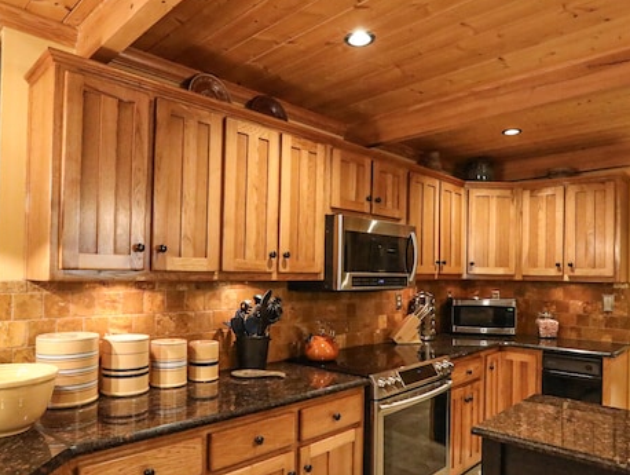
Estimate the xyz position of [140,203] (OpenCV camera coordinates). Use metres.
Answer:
(-0.73, -0.14, 2.13)

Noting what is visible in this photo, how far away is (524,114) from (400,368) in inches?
75.3

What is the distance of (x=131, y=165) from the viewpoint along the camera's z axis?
2.12 metres

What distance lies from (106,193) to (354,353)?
189 centimetres

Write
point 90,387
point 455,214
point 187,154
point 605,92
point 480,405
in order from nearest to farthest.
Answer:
1. point 90,387
2. point 187,154
3. point 605,92
4. point 480,405
5. point 455,214

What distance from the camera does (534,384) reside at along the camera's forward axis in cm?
370

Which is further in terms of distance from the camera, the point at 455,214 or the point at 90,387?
the point at 455,214

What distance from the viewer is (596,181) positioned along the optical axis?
400 cm

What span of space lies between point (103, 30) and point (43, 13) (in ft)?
1.07

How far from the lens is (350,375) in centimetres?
259

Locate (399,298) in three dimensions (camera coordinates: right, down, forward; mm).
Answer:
(680, 490, 3968)

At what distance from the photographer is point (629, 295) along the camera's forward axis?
13.2ft

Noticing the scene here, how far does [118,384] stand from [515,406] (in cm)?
164

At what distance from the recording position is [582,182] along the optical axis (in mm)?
4065

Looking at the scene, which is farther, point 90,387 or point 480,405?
point 480,405

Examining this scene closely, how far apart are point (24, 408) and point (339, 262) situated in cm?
175

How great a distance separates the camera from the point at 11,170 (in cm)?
210

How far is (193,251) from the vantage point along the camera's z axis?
2295mm

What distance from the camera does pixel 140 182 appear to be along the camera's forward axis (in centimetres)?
214

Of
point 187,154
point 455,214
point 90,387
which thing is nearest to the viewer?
point 90,387

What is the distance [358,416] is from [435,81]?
73.8 inches

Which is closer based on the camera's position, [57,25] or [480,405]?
[57,25]

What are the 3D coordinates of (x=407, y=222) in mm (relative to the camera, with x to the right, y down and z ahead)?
(673, -104, 3607)
